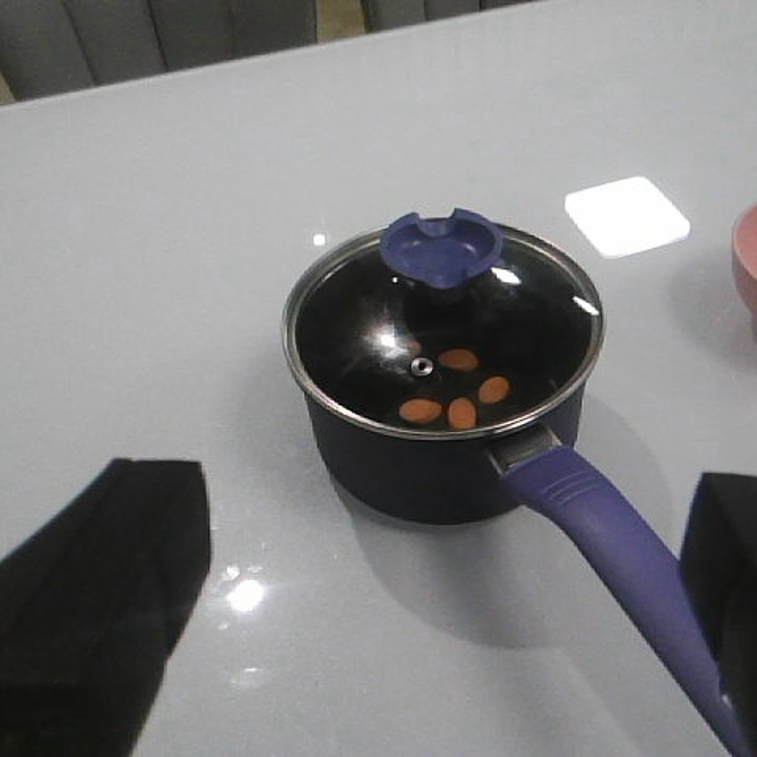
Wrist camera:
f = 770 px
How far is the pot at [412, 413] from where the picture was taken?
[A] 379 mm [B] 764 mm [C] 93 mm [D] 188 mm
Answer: [A]
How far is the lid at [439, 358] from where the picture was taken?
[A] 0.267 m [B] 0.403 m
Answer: [B]
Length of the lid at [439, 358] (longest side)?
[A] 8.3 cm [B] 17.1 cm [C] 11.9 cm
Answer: [B]
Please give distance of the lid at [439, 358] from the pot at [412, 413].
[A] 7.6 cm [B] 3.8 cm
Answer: [B]
